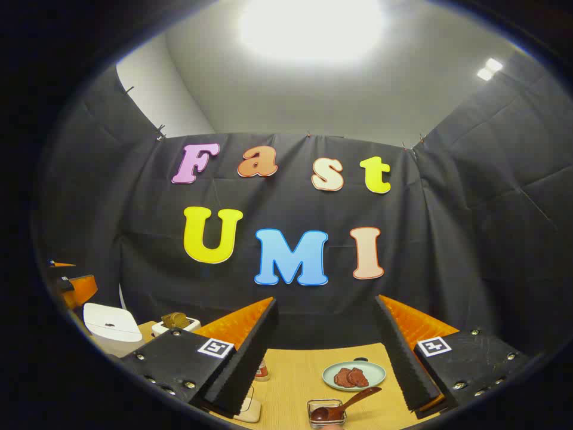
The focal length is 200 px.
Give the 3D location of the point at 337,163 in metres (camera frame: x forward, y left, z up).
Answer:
(1.048, -0.284, 0.336)

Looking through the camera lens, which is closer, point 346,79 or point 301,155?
point 301,155

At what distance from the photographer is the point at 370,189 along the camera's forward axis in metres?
0.982

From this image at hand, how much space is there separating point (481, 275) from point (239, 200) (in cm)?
124.1

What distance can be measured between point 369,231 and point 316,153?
59.7 centimetres

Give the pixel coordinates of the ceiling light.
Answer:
(311, 27)

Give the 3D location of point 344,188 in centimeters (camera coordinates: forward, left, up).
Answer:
(99.7, -31.0, 16.5)

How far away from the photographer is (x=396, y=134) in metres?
2.061

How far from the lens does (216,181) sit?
1.037 meters

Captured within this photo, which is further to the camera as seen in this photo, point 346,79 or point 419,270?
point 346,79

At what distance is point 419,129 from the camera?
5.962ft

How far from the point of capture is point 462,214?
2.057 feet

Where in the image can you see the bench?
(301,376)

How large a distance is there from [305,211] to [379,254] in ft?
1.485

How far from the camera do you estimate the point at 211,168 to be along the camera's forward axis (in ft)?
3.492

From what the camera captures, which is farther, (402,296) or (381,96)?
(381,96)

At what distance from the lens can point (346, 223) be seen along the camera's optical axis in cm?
93.1

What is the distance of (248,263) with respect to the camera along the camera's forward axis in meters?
0.907

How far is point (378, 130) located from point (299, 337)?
2.624 meters
